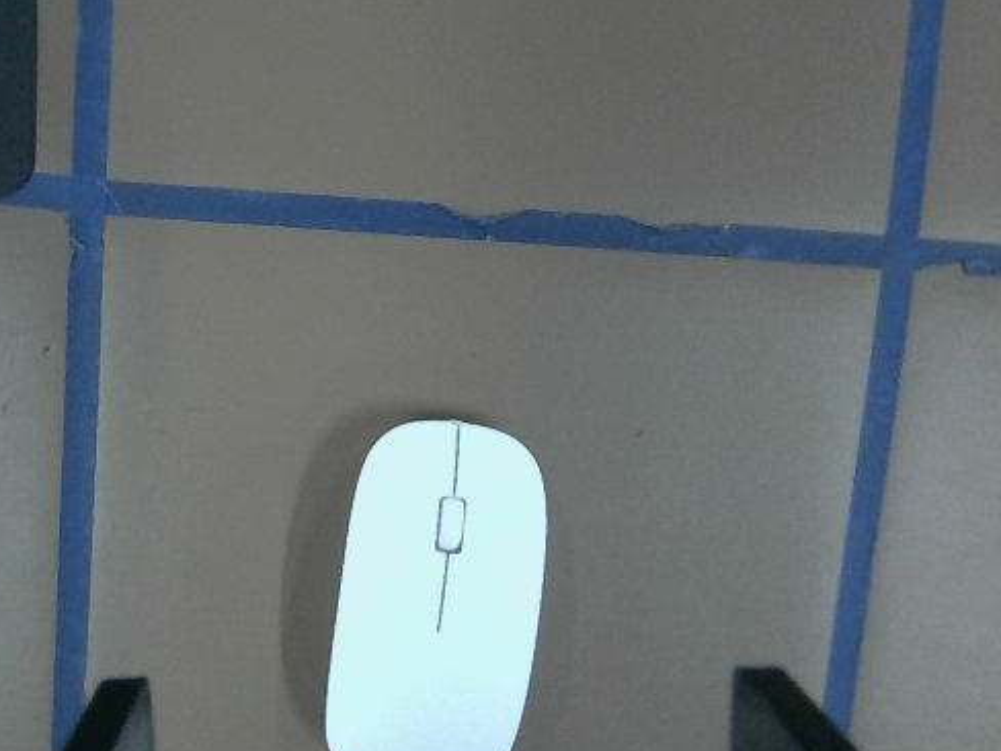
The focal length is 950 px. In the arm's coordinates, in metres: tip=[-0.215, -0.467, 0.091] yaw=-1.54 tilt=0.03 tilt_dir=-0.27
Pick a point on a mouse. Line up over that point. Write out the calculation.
Mouse: pixel (439, 585)
Going straight down, the gripper lands at: (406, 523)
Gap right in the image ~ 0.009 m
Gap up in the image ~ -0.018 m
Image right, in the arm's axes = (cos(yaw), sin(yaw)) = (cos(-1.54), sin(-1.54)) = (0.031, -1.000)
Image up, in the arm's axes = (-sin(yaw), cos(yaw)) = (1.000, 0.031)
Move = gap right * image right + gap up * image up = 0.009 * (0.031, -1.000) + (-0.018) * (1.000, 0.031) = (-0.018, -0.010) m
Goal = tip + move = (-0.215, -0.467) + (-0.018, -0.010) = (-0.233, -0.477) m
Length of the move = sqrt((-0.018)**2 + (-0.010)**2) = 0.021 m
Lined up to begin with (within 0.02 m)? 0.021 >= 0.02, so no
